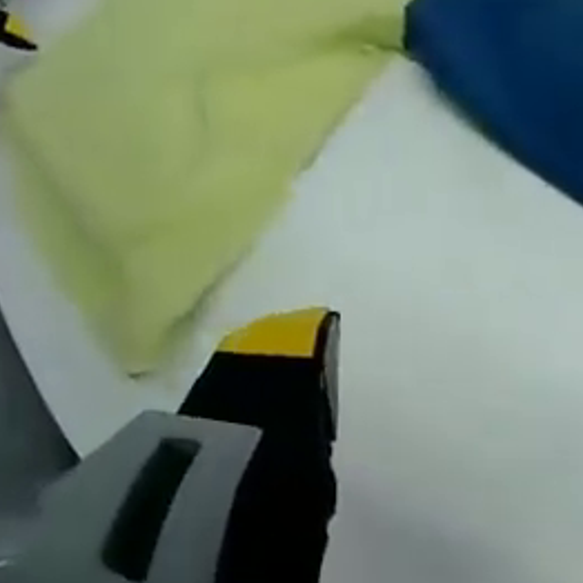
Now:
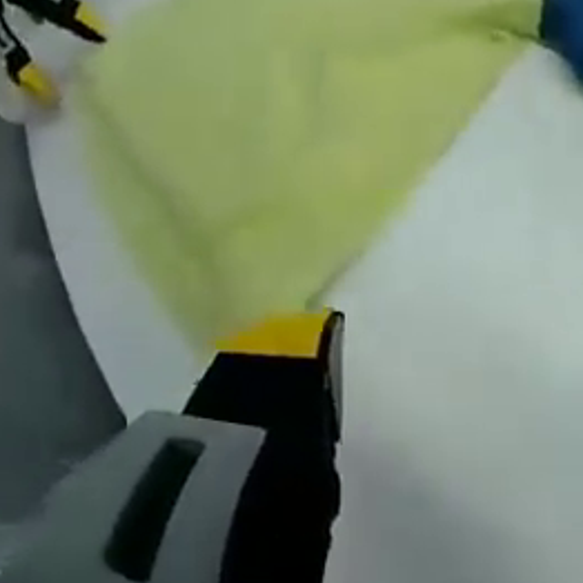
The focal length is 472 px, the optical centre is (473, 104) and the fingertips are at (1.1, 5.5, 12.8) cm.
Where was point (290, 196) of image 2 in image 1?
[181, 214]
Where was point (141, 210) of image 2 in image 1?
[59, 231]
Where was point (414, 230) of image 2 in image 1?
[281, 243]
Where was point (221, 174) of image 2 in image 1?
[126, 195]
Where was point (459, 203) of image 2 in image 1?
[324, 214]
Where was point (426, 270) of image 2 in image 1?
[294, 280]
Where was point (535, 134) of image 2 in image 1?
[395, 145]
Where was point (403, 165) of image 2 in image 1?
[276, 179]
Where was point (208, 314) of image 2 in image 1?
[123, 330]
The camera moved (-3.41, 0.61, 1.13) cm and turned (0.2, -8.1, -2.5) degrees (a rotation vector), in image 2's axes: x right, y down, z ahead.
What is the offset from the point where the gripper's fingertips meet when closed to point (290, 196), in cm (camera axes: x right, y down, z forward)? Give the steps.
Match in image 1: (181, 214)
Lens distortion: too large to triangulate
Depth by eye: about 20.6 cm
Right of the camera: about -8.6 cm
Down from the camera: about 4.3 cm
From the fingertips = (right, down, depth) - fingertips = (-8.6, 4.3, 20.6) - (1.1, 5.5, 12.8) = (-9.7, -1.2, 7.8) cm
Is that point where the fingertips would close? no
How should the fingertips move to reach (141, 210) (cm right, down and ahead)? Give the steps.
Match in image 1: (59, 231)
Lens distortion: too large to triangulate
Depth by eye: about 21.2 cm
Right of the camera: about -18.7 cm
Down from the camera: about 5.9 cm
From the fingertips = (right, down, depth) - fingertips = (-18.7, 5.9, 21.2) - (1.1, 5.5, 12.8) = (-19.8, 0.4, 8.4) cm
Is that point where the fingertips would close? no
